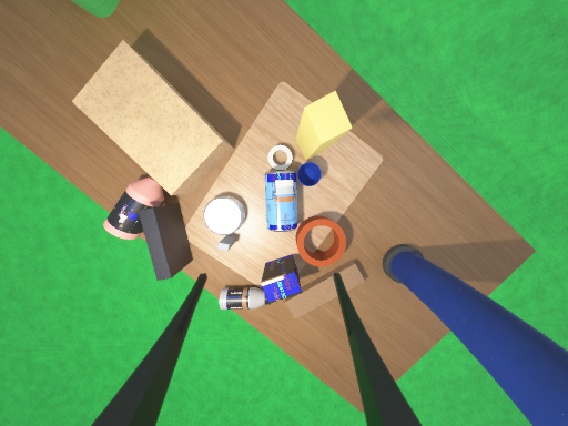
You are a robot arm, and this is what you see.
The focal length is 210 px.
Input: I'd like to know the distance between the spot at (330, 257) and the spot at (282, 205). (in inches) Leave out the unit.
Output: 6
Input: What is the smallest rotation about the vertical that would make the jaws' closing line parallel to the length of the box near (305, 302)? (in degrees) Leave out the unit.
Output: 30
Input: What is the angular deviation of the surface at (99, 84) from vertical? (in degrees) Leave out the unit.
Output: 90
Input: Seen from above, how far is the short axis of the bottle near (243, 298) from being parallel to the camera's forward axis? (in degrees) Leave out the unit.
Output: 1
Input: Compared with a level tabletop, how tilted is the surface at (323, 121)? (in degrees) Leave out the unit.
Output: 0
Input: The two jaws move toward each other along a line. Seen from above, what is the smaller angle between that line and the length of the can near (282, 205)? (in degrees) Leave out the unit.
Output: 88
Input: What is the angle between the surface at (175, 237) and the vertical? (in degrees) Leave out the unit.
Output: 0
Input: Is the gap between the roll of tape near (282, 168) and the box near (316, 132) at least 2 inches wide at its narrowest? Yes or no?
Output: No
